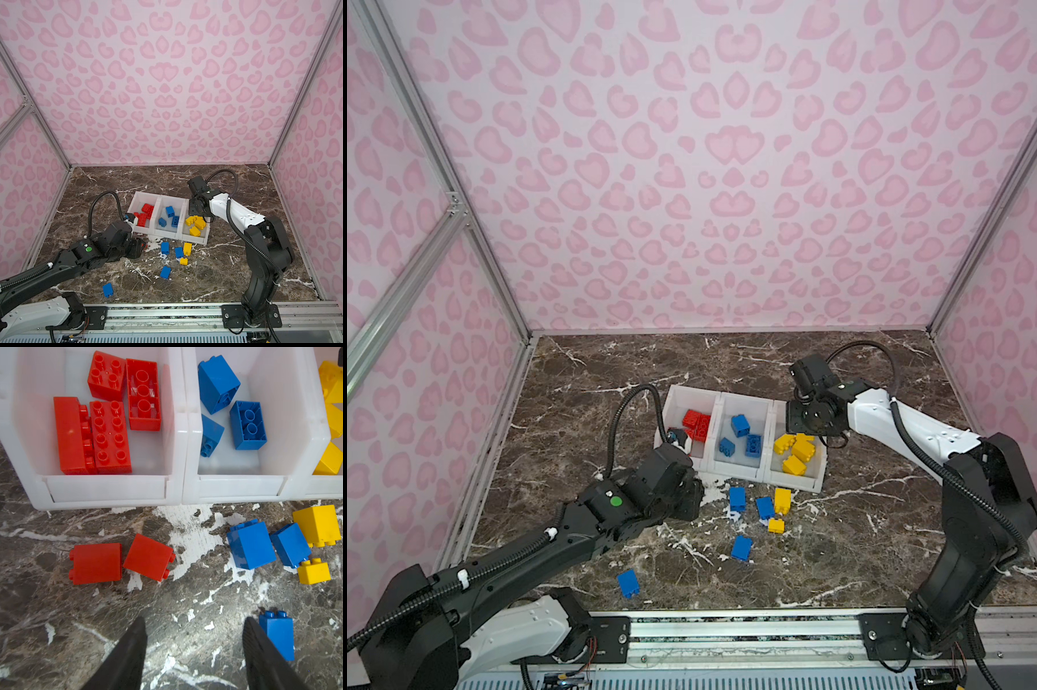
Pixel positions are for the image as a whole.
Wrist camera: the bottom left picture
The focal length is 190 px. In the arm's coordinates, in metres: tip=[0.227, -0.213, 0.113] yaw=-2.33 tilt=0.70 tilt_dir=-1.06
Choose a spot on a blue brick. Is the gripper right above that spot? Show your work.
Blue brick: pixel (278, 633)
Spot straight below the gripper: (166, 593)
Error right in the image ≈ 0.115 m
Error up in the image ≈ -0.040 m
Image right, in the arm's axes = (cos(yaw), sin(yaw)) = (cos(-2.33), sin(-2.33)) = (-0.688, -0.725)
Image up, in the arm's axes = (-sin(yaw), cos(yaw)) = (0.725, -0.688)
Move = error right × image right + error up × image up = 0.115 × (-0.688, -0.725) + (-0.040) × (0.725, -0.688) = (-0.108, -0.056) m
New position = tip + move = (0.227, -0.213) + (-0.108, -0.056) = (0.119, -0.269) m
Length of the move = √((-0.108)² + (-0.056)²) = 0.122 m
Lined up (within 0.02 m)? 0.122 ≥ 0.02, so no
